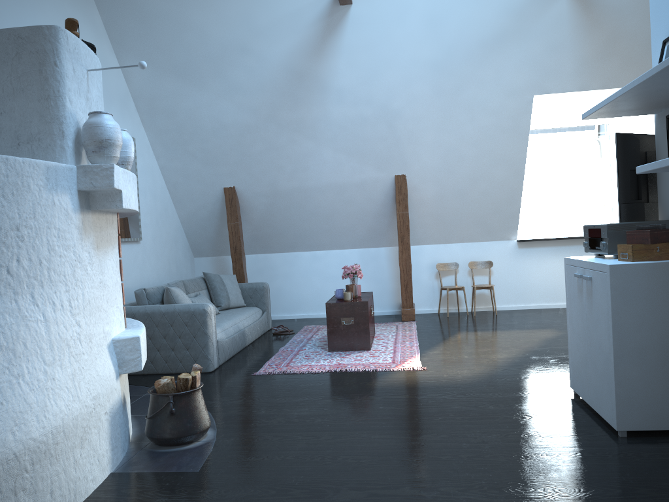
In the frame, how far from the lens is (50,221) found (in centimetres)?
276

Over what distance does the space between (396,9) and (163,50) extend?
2561mm

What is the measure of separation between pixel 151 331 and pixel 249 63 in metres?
3.12

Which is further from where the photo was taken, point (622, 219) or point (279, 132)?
point (279, 132)

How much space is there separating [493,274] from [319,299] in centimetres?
245

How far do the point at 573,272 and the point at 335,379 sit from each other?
201 cm

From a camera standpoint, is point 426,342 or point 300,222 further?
point 300,222

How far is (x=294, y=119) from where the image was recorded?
22.4 ft

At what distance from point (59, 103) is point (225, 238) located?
17.2 ft

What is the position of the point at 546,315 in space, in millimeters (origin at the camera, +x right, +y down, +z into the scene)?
(2665, 809, 7283)

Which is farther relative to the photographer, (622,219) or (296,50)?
(296,50)

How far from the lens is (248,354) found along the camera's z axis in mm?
5886

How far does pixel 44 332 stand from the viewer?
263 cm

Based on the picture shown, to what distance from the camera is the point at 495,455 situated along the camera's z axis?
115 inches

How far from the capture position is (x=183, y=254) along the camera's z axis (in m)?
8.04

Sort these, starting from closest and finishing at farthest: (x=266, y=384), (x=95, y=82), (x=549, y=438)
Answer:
(x=549, y=438), (x=95, y=82), (x=266, y=384)

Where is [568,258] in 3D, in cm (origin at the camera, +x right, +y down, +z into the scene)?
(153, 5, 381)

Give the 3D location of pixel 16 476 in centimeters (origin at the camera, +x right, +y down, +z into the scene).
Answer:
(-123, 87, 224)

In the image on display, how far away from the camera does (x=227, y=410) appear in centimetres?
397

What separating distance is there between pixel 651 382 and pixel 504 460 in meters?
0.91

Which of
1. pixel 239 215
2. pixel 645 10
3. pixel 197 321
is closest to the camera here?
pixel 197 321

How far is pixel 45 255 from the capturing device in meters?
2.72

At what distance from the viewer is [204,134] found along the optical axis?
702cm
